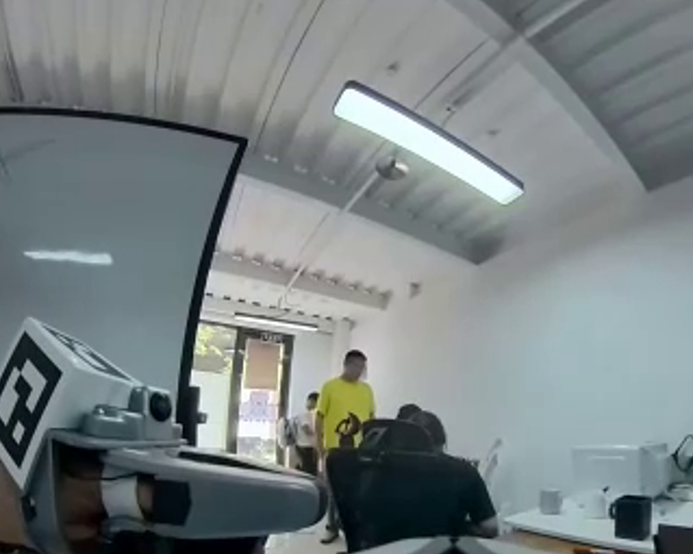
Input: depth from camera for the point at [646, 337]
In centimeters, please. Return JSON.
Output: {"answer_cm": 141.2}
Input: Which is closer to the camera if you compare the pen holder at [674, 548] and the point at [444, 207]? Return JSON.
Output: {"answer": "pen holder at [674, 548]"}
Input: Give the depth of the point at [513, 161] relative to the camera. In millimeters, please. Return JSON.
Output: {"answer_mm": 2136}
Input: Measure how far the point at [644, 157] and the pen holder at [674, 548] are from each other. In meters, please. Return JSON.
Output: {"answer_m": 2.459}
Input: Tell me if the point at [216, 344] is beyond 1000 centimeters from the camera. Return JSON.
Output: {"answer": false}
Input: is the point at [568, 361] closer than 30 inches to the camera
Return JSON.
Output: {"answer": false}
